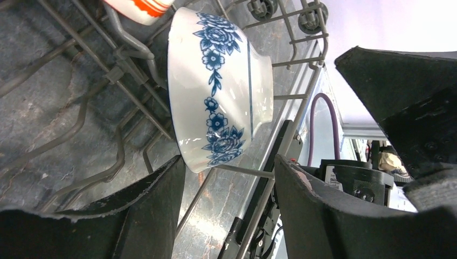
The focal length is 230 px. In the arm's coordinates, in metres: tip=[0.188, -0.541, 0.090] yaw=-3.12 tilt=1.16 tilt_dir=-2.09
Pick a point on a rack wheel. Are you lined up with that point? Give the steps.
Rack wheel: at (311, 29)
Where the gripper would land if it went straight down: (229, 159)
Gap right in the picture ≈ 0.120 m
Gap up in the picture ≈ 0.122 m
Picture right, in the arm's axes = (cos(yaw), sin(yaw)) = (cos(-3.12), sin(-3.12)) = (-1.000, -0.022)
Picture up, in the arm's axes = (-sin(yaw), cos(yaw)) = (0.022, -1.000)
Move = gap right * picture right + gap up * picture up = 0.120 * (-1.000, -0.022) + 0.122 * (0.022, -1.000) = (-0.117, -0.125) m
New position = tip + move = (0.188, -0.541) + (-0.117, -0.125) = (0.071, -0.666) m
Length of the move = sqrt((-0.117)^2 + (-0.125)^2) = 0.171 m
Lined up (within 0.02 m)? 0.171 >= 0.02, so no
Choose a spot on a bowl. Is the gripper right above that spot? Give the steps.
Bowl: at (219, 73)
Where the gripper would land if it went straight down: (229, 159)
Gap right in the picture ≈ -0.022 m
Gap up in the picture ≈ 0.048 m
Picture right, in the arm's axes = (cos(yaw), sin(yaw)) = (cos(-3.12), sin(-3.12)) = (-1.000, -0.022)
Picture up, in the arm's axes = (-sin(yaw), cos(yaw)) = (0.022, -1.000)
Move = gap right * picture right + gap up * picture up = -0.022 * (-1.000, -0.022) + 0.048 * (0.022, -1.000) = (0.023, -0.048) m
New position = tip + move = (0.188, -0.541) + (0.023, -0.048) = (0.211, -0.589) m
Length of the move = sqrt(0.023^2 + (-0.048)^2) = 0.053 m
Lined up (within 0.02 m)? 0.053 >= 0.02, so no
